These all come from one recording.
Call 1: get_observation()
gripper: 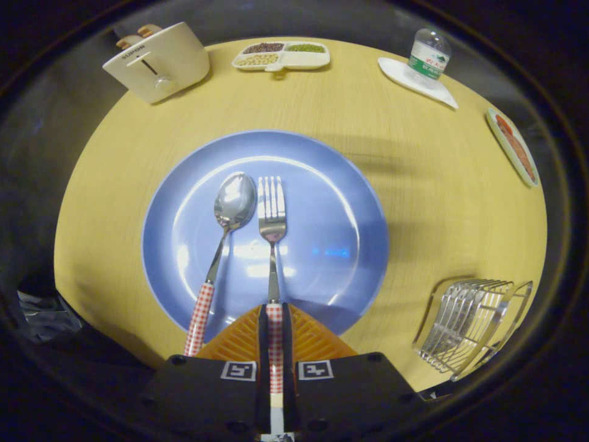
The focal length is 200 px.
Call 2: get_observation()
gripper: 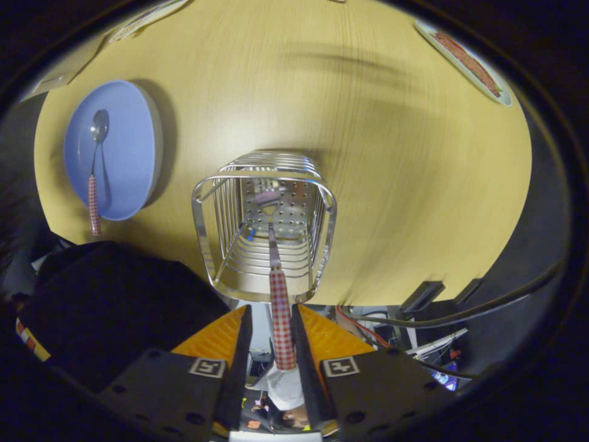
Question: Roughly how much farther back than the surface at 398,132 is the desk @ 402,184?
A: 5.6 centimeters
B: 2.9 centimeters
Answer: B: 2.9 centimeters

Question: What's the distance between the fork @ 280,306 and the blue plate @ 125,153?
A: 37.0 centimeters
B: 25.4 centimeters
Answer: B: 25.4 centimeters

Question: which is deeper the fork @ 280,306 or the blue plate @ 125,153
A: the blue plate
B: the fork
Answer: A: the blue plate

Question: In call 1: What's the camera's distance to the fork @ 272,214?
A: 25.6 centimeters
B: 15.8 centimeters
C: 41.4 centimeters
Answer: B: 15.8 centimeters

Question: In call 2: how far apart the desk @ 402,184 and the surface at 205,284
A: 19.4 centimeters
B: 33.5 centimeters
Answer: B: 33.5 centimeters

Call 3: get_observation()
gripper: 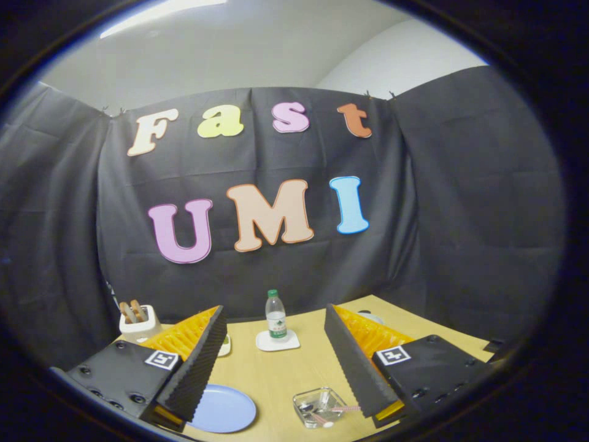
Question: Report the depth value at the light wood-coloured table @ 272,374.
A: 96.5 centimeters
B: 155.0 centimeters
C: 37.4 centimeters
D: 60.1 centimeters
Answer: C: 37.4 centimeters

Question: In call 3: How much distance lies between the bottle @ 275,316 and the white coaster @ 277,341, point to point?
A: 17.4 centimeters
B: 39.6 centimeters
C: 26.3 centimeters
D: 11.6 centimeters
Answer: D: 11.6 centimeters

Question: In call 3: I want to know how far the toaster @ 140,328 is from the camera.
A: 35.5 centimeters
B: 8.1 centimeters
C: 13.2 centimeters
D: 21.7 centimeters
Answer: A: 35.5 centimeters

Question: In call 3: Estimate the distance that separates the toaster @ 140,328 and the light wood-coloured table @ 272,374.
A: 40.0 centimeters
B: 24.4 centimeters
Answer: A: 40.0 centimeters

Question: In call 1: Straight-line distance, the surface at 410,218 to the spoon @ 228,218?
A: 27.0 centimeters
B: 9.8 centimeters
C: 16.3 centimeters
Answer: C: 16.3 centimeters

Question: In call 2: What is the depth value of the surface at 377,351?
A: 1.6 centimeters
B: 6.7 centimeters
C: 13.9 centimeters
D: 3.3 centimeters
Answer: B: 6.7 centimeters

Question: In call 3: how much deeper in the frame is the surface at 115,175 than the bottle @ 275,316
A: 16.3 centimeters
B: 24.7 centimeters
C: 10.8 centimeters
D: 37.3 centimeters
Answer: A: 16.3 centimeters

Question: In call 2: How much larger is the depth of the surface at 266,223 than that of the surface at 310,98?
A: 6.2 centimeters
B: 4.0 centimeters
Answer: A: 6.2 centimeters

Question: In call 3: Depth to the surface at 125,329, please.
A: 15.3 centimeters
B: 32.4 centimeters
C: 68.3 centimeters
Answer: B: 32.4 centimeters

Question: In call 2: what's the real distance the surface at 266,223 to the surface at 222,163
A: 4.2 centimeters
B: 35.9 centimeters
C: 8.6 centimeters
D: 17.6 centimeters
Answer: C: 8.6 centimeters

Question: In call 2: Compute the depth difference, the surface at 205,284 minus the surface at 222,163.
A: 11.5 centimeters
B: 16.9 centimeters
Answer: A: 11.5 centimeters

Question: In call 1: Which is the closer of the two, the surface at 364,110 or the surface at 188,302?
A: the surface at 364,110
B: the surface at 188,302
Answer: B: the surface at 188,302

